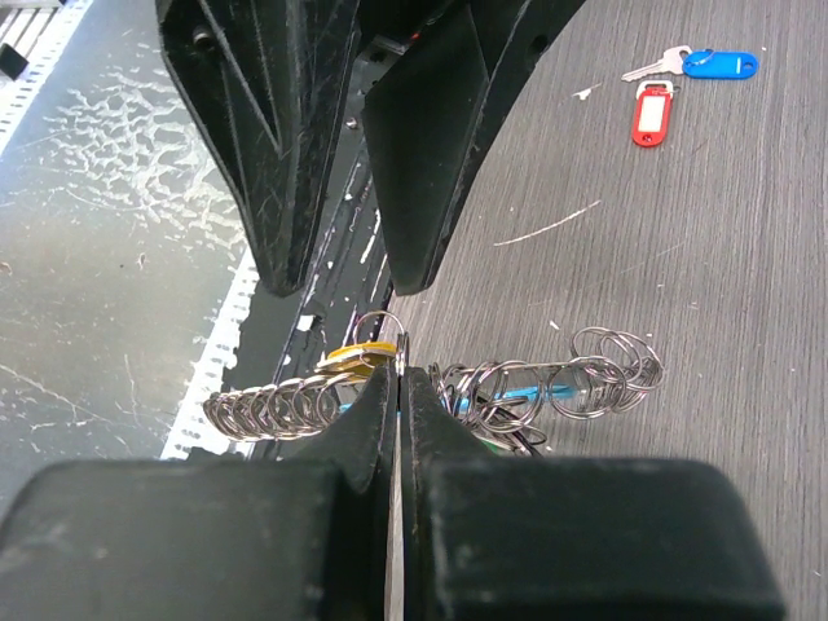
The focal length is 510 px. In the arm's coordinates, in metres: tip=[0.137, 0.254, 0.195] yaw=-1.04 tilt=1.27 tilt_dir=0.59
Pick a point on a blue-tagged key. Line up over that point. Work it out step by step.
Blue-tagged key: at (705, 62)
Going straight down, the gripper lands at: (458, 455)
Error right in the picture ≈ 0.194 m
Error up in the picture ≈ 0.273 m
Picture right, in the arm's axes = (cos(yaw), sin(yaw)) = (cos(-1.04), sin(-1.04)) = (0.506, -0.862)
Picture up, in the arm's axes = (-sin(yaw), cos(yaw)) = (0.862, 0.506)
Move = error right × picture right + error up × picture up = 0.194 × (0.506, -0.862) + 0.273 × (0.862, 0.506) = (0.333, -0.029) m
New position = tip + move = (0.137, 0.254) + (0.333, -0.029) = (0.470, 0.225) m
Length of the move = √(0.333² + (-0.029)²) = 0.334 m
Lined up already (within 0.02 m)? 0.334 ≥ 0.02, so no
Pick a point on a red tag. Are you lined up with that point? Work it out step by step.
Red tag: at (653, 114)
Going straight down, the gripper lands at: (458, 455)
Error right in the picture ≈ 0.151 m
Error up in the picture ≈ 0.232 m
Picture right, in the arm's axes = (cos(yaw), sin(yaw)) = (cos(-1.04), sin(-1.04)) = (0.506, -0.862)
Picture up, in the arm's axes = (-sin(yaw), cos(yaw)) = (0.862, 0.506)
Move = error right × picture right + error up × picture up = 0.151 × (0.506, -0.862) + 0.232 × (0.862, 0.506) = (0.276, -0.013) m
New position = tip + move = (0.137, 0.254) + (0.276, -0.013) = (0.413, 0.241) m
Length of the move = √(0.276² + (-0.013)²) = 0.276 m
Lined up (within 0.02 m)? 0.276 ≥ 0.02, so no
